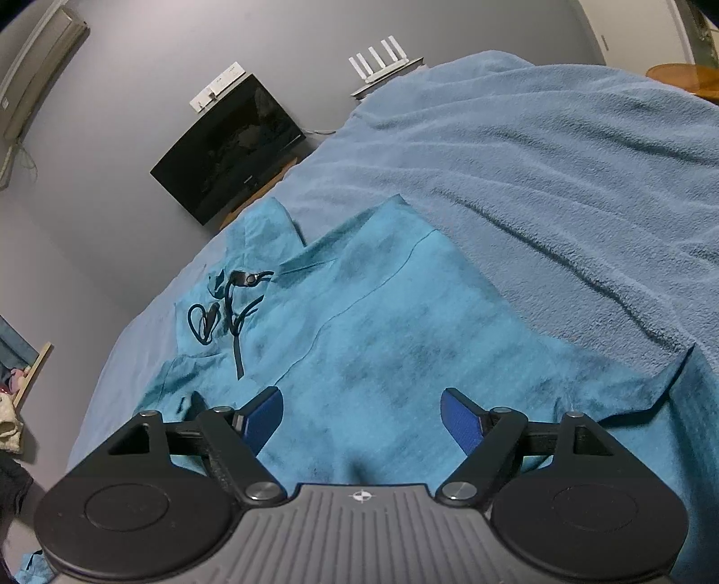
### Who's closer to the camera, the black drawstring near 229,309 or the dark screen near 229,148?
That's the black drawstring.

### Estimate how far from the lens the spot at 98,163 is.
Maybe 150.6 cm.

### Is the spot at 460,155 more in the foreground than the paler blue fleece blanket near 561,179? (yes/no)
no

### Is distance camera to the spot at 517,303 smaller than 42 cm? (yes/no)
yes

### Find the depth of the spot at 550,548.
About 3.8 cm.

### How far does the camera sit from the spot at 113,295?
209.4 cm, roughly.

